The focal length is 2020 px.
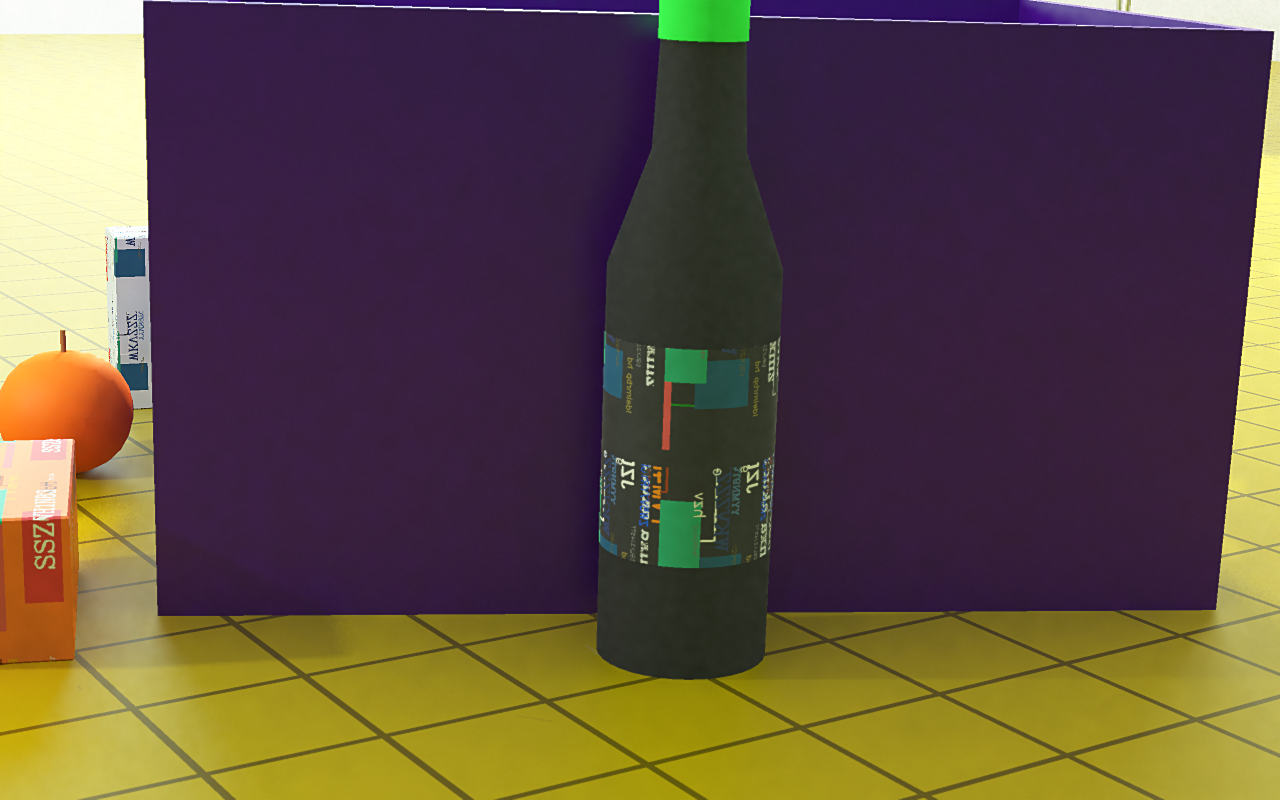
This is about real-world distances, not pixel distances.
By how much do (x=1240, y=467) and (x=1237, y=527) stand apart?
0.359ft

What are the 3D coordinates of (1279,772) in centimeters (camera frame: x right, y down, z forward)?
(19.9, 11.6, 62.9)

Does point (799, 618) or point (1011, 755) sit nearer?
point (1011, 755)

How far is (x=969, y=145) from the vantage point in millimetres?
728

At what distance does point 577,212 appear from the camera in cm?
71.8

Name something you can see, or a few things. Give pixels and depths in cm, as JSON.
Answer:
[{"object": "bottle", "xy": [691, 374], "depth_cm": 66.6}]

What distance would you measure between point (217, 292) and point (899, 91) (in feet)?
0.825

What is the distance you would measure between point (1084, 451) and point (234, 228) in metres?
0.323

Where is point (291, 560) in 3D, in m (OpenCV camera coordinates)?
(-0.127, 0.058, 0.737)

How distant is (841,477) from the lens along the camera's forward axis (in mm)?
752

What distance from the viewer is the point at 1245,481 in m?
0.968

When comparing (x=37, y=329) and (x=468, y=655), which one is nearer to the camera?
(x=468, y=655)

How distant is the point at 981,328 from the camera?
744 millimetres

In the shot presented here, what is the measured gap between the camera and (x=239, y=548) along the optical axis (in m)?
0.734

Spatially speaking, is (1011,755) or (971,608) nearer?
(1011,755)

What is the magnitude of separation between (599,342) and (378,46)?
130mm

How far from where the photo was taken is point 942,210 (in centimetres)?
73.2

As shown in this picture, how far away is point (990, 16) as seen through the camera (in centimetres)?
101.2
